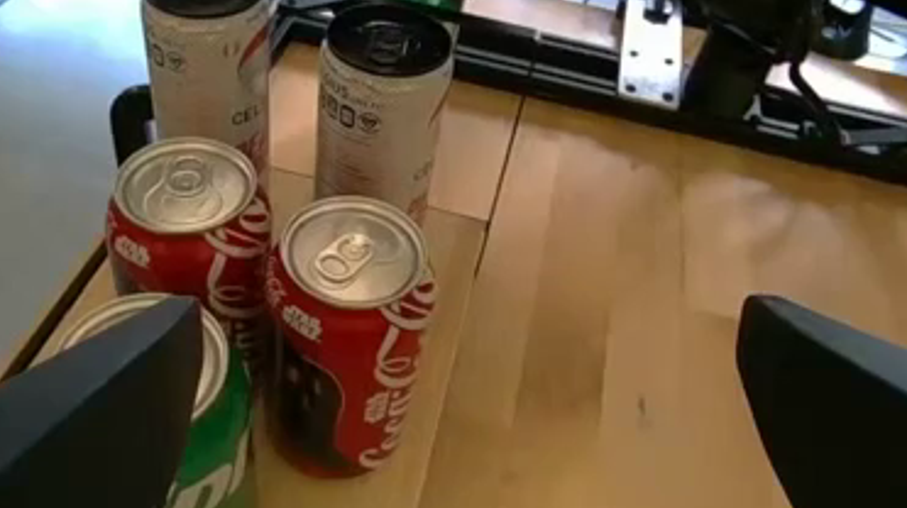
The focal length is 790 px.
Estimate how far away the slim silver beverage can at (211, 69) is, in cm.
36.5
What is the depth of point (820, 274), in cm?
54.7
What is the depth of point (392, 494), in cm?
35.5
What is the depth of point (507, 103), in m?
0.659
